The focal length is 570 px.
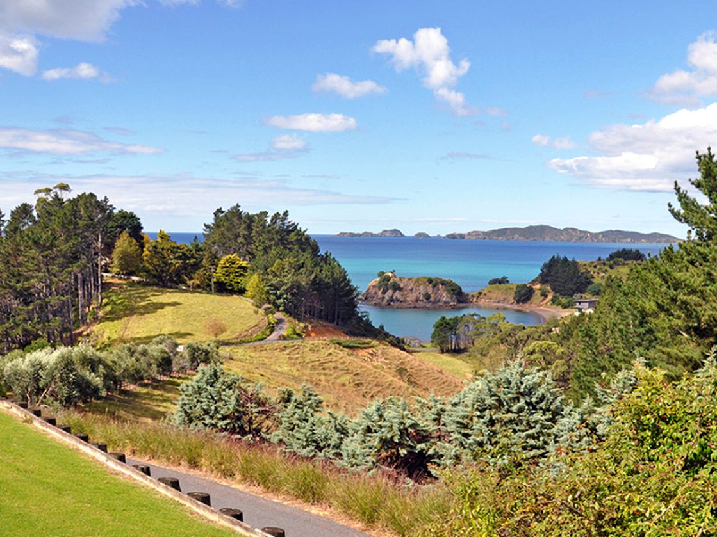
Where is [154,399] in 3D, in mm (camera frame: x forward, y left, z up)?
(36662, 13077, -8378)

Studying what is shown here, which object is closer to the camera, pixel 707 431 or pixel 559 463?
pixel 707 431

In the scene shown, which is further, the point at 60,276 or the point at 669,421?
the point at 60,276

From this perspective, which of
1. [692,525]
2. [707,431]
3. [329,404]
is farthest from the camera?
[329,404]

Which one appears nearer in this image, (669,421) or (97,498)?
(669,421)

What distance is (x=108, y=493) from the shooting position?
1296cm

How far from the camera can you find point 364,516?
13461 mm

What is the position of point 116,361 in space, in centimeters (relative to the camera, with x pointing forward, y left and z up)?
(3701, 1558, -600)

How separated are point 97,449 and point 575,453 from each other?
13968 millimetres

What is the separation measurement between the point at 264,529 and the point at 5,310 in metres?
66.2

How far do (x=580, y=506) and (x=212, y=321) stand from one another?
217 ft

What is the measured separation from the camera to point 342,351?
67.3 meters

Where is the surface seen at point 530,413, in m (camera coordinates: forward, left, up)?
(15.79, -4.83, -4.09)

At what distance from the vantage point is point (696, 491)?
5486 millimetres

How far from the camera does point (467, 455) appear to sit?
15461mm

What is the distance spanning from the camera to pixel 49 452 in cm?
1580

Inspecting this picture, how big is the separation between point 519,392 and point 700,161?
21.0m

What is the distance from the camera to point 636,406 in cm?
735

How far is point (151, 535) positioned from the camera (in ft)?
35.3

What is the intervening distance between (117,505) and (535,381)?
36.0ft

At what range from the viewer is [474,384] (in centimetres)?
1682

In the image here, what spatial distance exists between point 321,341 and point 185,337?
16029mm

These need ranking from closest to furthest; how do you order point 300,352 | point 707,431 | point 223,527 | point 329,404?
point 707,431
point 223,527
point 329,404
point 300,352
